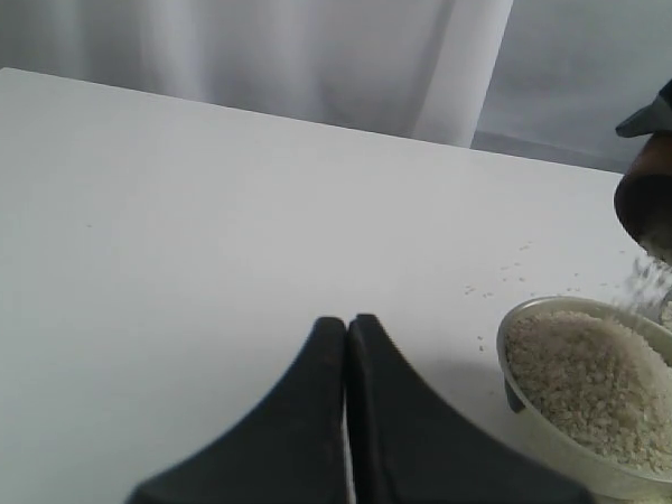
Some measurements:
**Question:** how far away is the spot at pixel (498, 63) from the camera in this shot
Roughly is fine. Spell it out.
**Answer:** sixty-five centimetres

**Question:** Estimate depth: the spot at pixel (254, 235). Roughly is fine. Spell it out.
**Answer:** forty-six centimetres

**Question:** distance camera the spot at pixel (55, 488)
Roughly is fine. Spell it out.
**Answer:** twenty-eight centimetres

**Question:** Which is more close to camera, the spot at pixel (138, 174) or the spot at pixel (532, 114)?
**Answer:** the spot at pixel (138, 174)

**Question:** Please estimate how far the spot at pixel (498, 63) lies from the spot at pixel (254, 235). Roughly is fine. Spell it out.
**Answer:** thirty-nine centimetres

